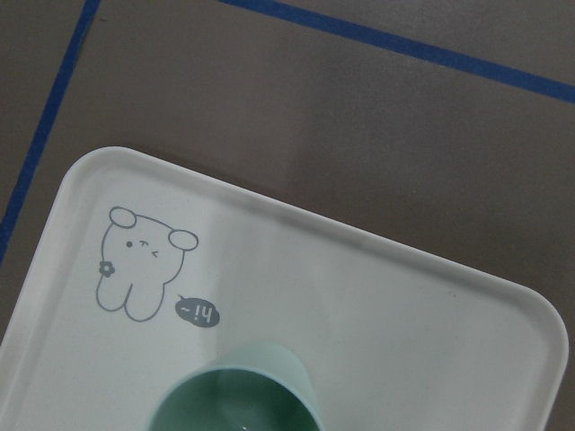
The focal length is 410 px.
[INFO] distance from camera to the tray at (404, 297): 0.24m.
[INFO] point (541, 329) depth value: 0.24m.
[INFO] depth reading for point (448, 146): 0.25m.
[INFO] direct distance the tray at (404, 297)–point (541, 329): 0.08m.
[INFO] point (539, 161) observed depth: 0.25m.
